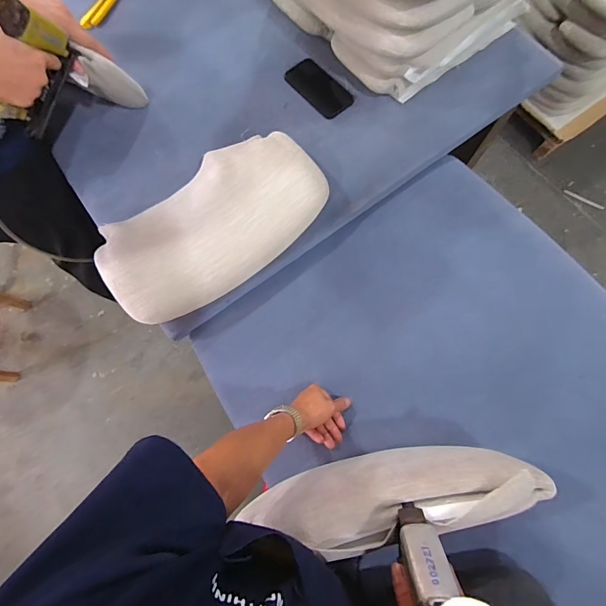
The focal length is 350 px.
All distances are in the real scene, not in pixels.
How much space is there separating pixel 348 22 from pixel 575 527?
1005 millimetres

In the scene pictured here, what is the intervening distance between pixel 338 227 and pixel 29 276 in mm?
1460

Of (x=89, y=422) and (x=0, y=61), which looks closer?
(x=0, y=61)

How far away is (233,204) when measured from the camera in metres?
0.660

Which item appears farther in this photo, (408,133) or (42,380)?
(42,380)

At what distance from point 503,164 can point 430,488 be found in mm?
1730

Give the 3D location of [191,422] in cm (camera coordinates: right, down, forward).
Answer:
(-47.0, 50.4, 149.1)

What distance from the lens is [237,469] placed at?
1.321 feet

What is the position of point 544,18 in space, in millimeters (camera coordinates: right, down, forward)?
(903, -1065, 1325)

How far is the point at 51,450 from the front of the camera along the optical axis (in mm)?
1411

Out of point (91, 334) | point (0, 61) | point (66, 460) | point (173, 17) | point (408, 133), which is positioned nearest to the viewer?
point (0, 61)

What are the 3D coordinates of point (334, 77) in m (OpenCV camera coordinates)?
(0.073, -0.520, 0.815)

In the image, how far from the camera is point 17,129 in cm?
70.8

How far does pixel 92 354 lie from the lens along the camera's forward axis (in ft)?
4.937

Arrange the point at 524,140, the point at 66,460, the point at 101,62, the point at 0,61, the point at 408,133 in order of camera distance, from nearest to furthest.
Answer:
the point at 0,61 < the point at 101,62 < the point at 408,133 < the point at 66,460 < the point at 524,140

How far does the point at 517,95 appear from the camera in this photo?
0.835 meters

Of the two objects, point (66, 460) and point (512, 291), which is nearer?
point (512, 291)

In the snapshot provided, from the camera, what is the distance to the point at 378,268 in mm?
759

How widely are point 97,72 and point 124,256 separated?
1.174ft

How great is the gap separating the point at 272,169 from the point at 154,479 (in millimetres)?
556

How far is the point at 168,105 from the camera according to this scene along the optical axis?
817 millimetres

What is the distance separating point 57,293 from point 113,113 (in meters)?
1.018

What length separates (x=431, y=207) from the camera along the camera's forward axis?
2.490 ft
